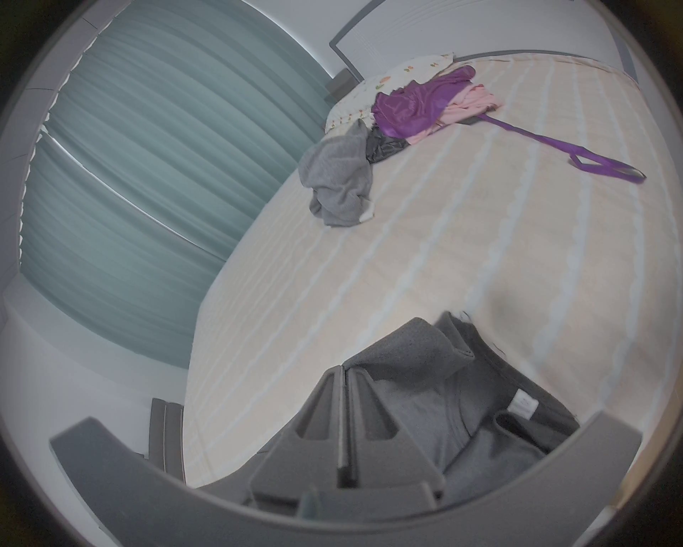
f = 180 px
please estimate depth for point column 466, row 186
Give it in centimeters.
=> 20.8
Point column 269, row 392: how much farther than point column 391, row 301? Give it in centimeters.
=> 6.3
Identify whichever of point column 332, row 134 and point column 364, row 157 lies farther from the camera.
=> point column 332, row 134
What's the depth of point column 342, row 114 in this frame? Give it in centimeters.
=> 77.2
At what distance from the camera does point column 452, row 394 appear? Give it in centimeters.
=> 12.3
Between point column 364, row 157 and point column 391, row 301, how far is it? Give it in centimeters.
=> 33.2
